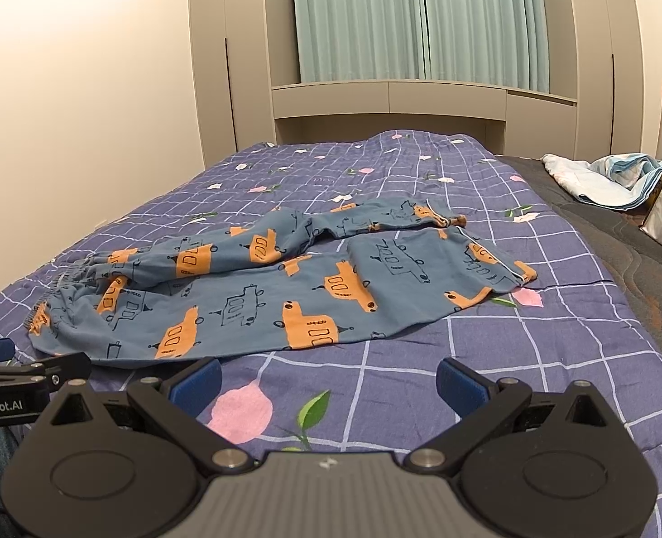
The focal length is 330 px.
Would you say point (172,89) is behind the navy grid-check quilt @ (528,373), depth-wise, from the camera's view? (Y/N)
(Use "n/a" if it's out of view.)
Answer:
Y.
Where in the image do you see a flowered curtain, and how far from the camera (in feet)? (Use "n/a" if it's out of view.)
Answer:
n/a
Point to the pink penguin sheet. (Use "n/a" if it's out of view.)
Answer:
n/a
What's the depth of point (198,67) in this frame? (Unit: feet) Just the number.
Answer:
5.9
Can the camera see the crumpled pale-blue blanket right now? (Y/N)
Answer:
Y.
